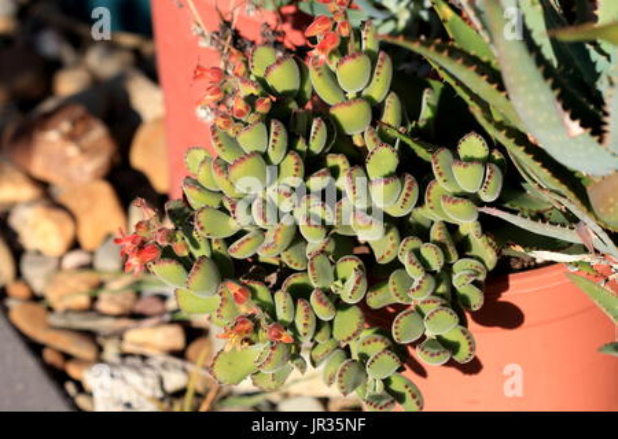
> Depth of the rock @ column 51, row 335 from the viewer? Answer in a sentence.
Seen from the camera, the rock @ column 51, row 335 lies at a depth of 126 cm.
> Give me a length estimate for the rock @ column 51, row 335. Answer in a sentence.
Lengthwise, the rock @ column 51, row 335 comes in at around 9 cm.
